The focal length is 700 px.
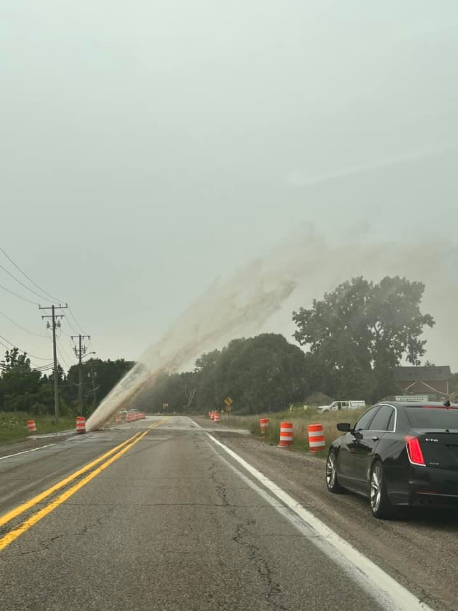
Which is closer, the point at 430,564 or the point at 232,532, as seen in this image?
the point at 430,564

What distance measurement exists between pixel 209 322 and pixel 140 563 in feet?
99.3

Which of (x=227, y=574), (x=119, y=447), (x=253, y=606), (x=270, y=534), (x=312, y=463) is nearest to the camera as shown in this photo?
(x=253, y=606)

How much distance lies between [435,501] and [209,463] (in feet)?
29.7

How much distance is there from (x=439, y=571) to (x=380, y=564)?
1.67 feet

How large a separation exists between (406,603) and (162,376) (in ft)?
117

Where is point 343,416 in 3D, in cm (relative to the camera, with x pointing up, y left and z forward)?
(-742, -763, 4681)

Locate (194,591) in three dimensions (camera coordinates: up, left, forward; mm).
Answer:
(-2167, 263, 5309)

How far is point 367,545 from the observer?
7.12 meters

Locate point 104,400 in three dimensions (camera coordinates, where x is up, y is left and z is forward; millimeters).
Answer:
(-5804, 7640, 43031)

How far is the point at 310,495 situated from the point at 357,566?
4830 mm

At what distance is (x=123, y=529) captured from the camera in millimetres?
7844

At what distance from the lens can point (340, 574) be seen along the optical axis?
19.3 ft

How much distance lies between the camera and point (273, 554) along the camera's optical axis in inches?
260

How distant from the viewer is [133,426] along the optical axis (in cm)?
4669

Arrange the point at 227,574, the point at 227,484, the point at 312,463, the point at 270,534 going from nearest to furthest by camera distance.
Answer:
the point at 227,574
the point at 270,534
the point at 227,484
the point at 312,463

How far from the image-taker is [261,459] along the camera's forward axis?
17.6 meters

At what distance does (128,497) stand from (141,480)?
7.59 feet

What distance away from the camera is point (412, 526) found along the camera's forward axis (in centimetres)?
843

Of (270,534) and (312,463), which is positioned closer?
(270,534)

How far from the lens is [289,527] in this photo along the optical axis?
8.03m

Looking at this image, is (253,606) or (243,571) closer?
(253,606)

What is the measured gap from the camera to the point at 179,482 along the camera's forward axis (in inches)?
489
